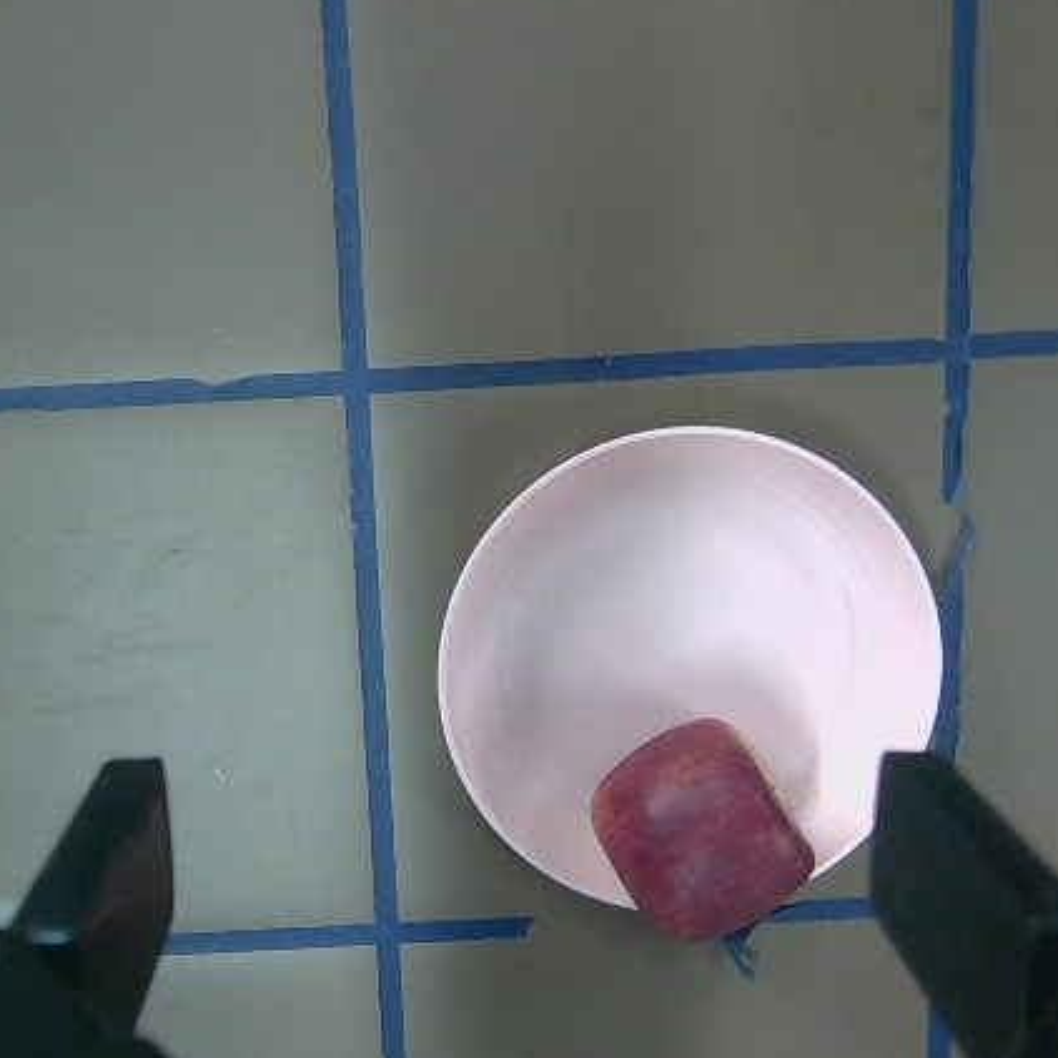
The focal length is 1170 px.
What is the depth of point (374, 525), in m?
0.48
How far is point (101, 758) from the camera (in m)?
0.49
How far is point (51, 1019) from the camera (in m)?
0.09
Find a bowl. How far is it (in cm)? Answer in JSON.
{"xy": [690, 572], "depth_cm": 47.6}
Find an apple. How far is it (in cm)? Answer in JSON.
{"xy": [705, 848], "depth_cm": 42.3}
